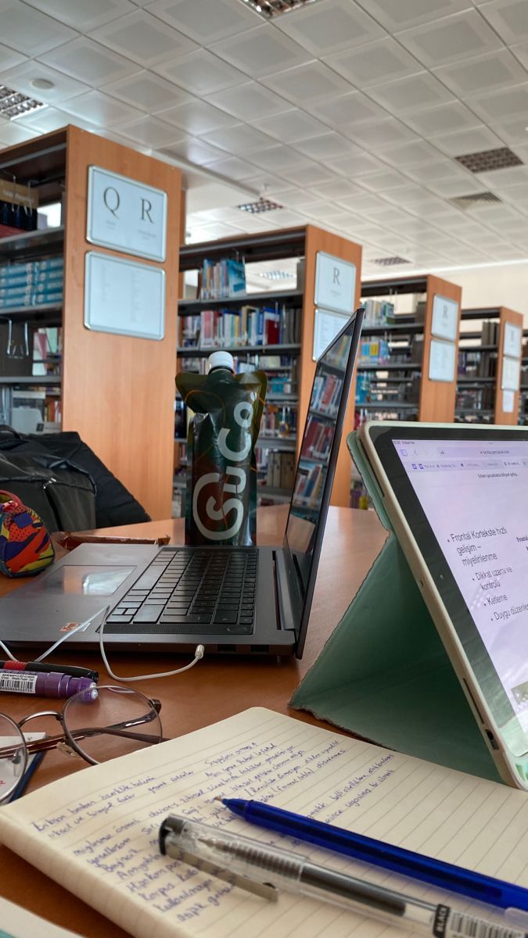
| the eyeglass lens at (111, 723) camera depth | 0.499 m |
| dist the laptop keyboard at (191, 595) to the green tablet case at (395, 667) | 0.187 m |
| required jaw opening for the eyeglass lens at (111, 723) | 0.049 m |
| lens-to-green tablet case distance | 0.559 m |
